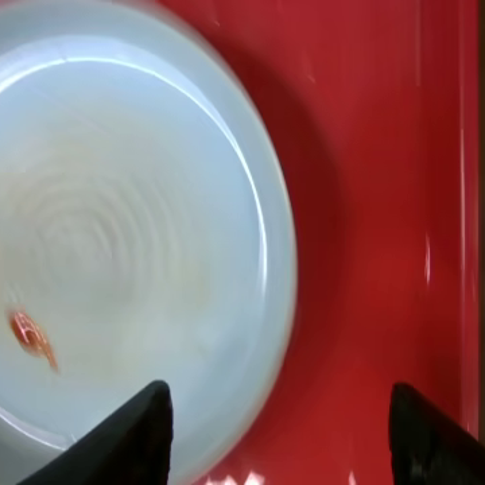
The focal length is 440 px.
Locate a stained plate with one point.

(82,202)

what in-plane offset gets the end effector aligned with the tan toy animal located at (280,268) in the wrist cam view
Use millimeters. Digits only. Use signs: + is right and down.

not in this picture

What's the depth of the red tray located at (392,160) in this frame? Use millimeters. Digits only.

148

